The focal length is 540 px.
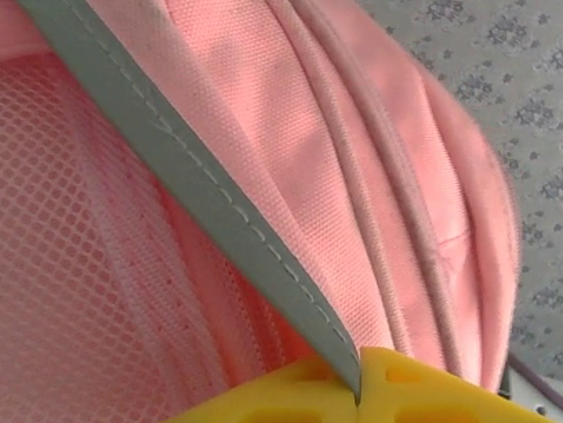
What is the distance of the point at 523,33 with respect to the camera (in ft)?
2.130

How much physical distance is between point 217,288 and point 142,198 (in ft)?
0.069

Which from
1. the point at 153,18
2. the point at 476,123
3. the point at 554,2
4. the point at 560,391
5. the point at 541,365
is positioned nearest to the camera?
the point at 153,18

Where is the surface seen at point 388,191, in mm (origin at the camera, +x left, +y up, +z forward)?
(-24, 4, 120)

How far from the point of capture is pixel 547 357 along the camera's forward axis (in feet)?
2.792

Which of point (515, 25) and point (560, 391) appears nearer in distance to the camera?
point (560, 391)

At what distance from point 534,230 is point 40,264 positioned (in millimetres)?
779

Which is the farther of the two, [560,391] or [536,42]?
[536,42]

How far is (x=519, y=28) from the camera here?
2.129 feet

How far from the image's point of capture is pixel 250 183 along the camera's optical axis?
0.093 metres

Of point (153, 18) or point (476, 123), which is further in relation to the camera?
point (476, 123)

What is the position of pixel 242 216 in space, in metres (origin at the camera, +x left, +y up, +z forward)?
(0.005, -0.001, 0.073)

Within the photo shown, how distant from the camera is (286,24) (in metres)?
0.112

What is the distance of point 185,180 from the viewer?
0.242 feet

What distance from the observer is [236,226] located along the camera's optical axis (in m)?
0.072

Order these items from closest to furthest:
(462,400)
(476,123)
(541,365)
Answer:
(462,400)
(476,123)
(541,365)

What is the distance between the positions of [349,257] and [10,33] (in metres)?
0.071

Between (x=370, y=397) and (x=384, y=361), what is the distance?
1.1 centimetres

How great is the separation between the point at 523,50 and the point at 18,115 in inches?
27.19

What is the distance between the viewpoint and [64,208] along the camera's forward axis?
0.336ft

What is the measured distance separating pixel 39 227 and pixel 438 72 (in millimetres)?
699

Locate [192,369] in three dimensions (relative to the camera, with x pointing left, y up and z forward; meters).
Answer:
(0.016, -0.029, 0.105)

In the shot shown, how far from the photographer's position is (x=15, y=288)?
103 mm
